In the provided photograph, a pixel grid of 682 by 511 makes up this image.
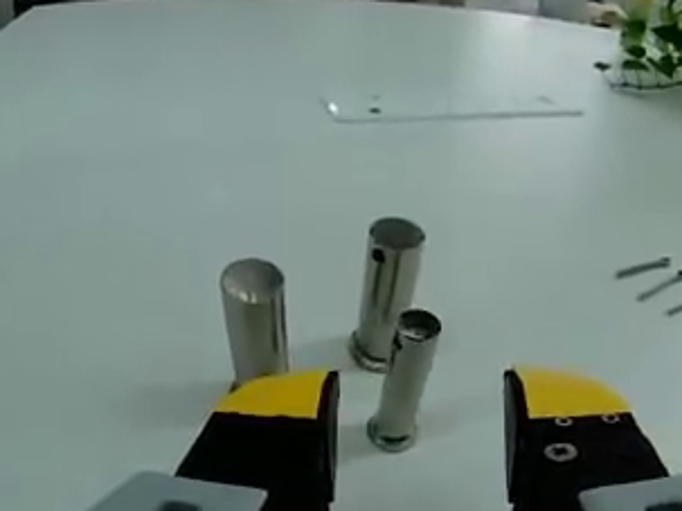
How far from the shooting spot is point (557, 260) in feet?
0.859

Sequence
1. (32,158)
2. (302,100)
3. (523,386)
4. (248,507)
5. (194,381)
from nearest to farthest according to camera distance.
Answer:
(248,507)
(523,386)
(194,381)
(32,158)
(302,100)

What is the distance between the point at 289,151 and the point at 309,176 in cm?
3.5

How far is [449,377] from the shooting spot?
0.639 ft

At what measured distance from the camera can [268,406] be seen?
99 millimetres

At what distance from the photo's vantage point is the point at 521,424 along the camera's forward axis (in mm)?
88

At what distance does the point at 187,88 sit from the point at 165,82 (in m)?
0.033

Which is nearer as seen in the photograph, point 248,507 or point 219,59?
point 248,507

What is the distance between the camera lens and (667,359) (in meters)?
0.199

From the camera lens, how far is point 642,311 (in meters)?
0.227

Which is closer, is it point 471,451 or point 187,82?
point 471,451

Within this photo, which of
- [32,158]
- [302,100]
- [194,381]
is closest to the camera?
[194,381]

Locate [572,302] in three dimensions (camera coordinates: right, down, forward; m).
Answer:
(0.122, 0.029, 0.233)

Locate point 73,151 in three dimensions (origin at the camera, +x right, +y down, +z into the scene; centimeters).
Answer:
(-20.0, -6.5, 30.6)

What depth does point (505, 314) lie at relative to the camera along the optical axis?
0.738 feet

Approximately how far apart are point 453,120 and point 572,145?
11.7 centimetres

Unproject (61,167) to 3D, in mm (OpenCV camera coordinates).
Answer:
(-197, -50, 288)

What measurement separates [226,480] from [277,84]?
1.377 ft

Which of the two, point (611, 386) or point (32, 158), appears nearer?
point (611, 386)

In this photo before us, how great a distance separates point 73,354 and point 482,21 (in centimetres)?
95.4

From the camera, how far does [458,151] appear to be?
1.183 feet

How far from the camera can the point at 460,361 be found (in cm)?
20.1

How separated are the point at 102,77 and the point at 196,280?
31.9cm
